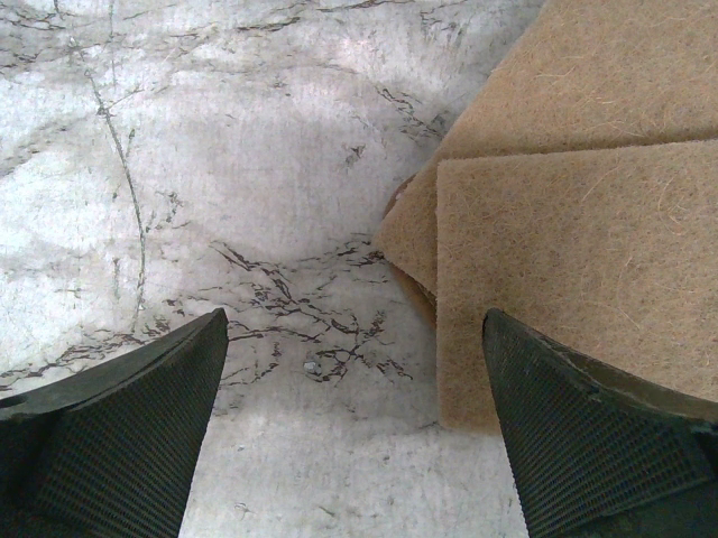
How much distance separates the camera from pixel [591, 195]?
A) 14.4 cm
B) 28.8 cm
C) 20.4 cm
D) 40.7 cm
A
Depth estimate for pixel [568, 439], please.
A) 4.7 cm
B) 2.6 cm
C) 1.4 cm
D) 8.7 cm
D
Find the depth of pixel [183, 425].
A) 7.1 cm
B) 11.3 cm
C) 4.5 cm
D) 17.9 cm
B
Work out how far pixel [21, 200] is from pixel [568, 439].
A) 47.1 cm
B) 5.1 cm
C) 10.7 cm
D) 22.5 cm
D
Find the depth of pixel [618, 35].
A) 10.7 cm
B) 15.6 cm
B
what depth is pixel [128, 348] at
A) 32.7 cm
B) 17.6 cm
B
